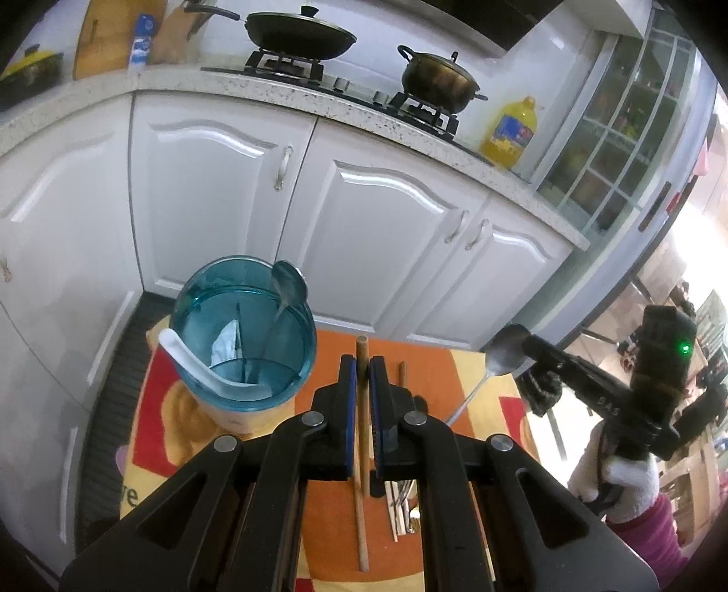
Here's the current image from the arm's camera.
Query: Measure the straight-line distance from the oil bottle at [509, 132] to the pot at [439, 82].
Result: 448 millimeters.
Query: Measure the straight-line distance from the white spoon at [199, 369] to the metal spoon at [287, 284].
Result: 98 millimeters.
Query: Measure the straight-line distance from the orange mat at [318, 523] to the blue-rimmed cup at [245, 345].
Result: 196 millimeters.
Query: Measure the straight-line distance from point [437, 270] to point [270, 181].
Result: 511 millimeters.
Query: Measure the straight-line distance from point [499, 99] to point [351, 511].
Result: 1355 millimeters.
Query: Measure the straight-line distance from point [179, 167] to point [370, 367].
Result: 657 millimeters.
